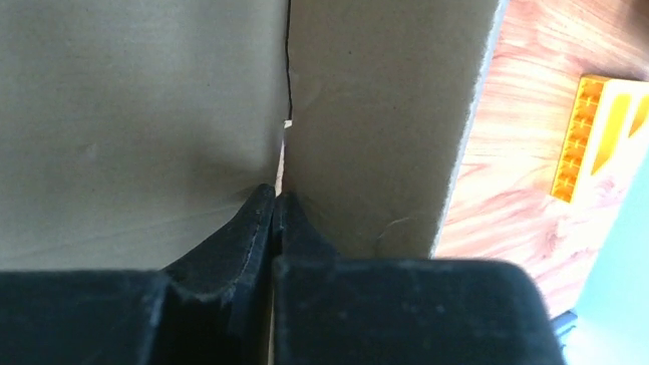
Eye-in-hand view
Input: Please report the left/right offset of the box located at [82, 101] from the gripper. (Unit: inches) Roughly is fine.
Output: It's 2 inches left.
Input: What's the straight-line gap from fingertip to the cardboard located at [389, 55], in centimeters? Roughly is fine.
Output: Around 6 centimeters, I'd say.
